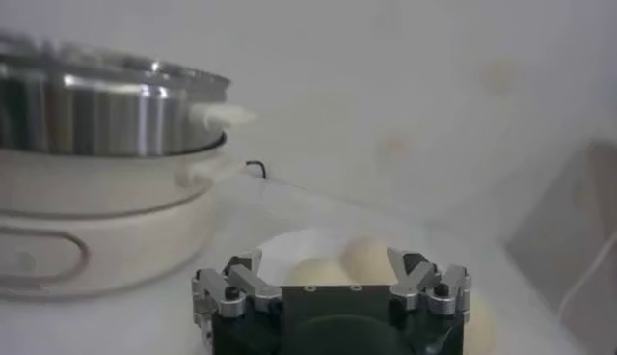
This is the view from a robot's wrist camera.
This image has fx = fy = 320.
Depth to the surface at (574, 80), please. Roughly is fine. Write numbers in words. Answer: fifty-seven centimetres
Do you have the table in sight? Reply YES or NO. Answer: YES
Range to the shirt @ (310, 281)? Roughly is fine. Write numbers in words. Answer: shirt not visible
